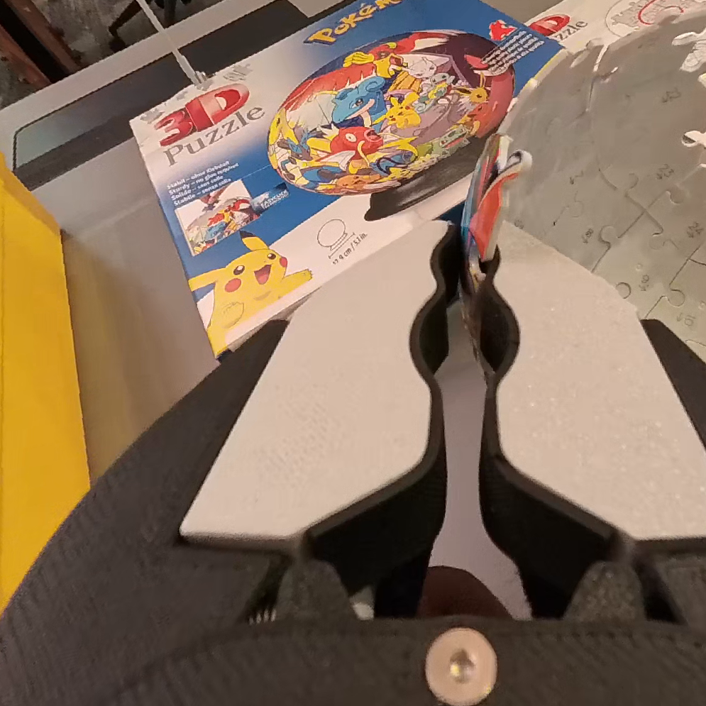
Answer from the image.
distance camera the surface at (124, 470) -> 8.0 cm
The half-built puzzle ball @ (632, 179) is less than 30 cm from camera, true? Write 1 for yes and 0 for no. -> 1
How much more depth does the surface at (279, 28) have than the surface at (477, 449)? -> 26.4 cm
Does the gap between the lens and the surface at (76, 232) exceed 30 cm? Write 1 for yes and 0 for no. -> 1
